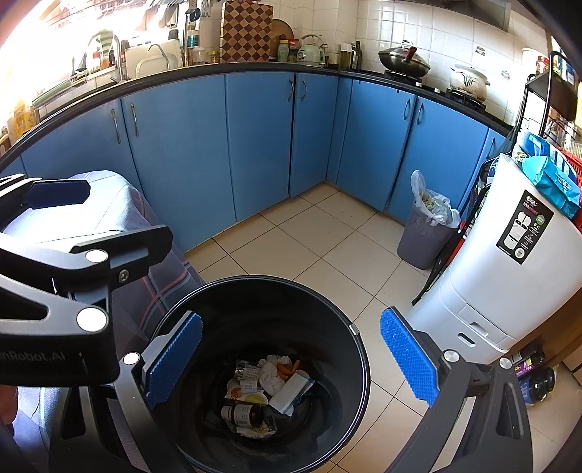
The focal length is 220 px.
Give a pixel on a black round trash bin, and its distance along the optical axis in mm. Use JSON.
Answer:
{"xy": [204, 298], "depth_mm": 241}

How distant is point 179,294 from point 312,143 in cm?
109.8

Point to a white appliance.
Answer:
(502,273)

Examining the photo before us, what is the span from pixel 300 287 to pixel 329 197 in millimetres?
1213

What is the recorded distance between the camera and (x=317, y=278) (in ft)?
3.056

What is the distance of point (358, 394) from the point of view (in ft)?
0.555

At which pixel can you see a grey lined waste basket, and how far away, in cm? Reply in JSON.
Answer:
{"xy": [426, 237], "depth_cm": 86.7}

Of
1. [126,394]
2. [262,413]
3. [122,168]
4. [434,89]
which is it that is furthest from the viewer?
[434,89]

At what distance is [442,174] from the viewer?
87.4 centimetres

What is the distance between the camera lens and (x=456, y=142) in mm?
735

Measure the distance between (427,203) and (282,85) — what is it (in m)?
0.824

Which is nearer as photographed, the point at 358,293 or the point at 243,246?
the point at 358,293

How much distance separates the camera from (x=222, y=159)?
0.820 m

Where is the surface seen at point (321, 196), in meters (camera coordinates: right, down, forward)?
(0.192, -0.319, 1.370)

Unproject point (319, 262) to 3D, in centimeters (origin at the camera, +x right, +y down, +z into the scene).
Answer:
(13.0, 6.7, 99.5)

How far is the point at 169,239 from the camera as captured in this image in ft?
0.313

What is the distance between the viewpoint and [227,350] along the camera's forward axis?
0.358m

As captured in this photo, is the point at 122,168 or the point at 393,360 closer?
the point at 122,168

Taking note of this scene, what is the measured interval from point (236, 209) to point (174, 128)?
0.509 m

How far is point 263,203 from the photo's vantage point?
114.9 cm

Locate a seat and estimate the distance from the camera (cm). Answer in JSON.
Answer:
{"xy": [120, 215], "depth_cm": 21.3}
